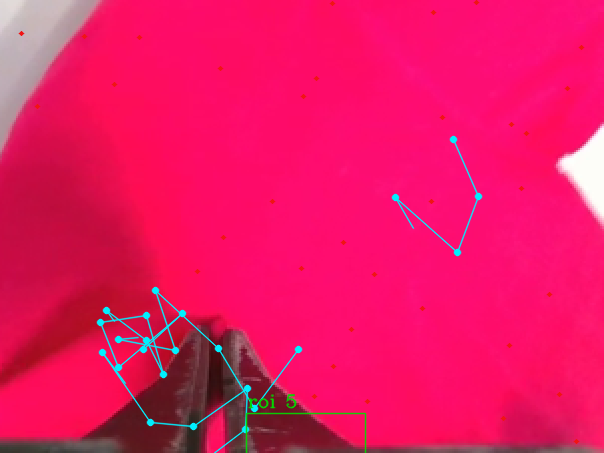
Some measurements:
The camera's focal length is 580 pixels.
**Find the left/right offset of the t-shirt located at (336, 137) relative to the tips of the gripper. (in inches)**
right: 1.8 inches

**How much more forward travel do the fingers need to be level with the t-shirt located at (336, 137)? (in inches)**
3.9 inches

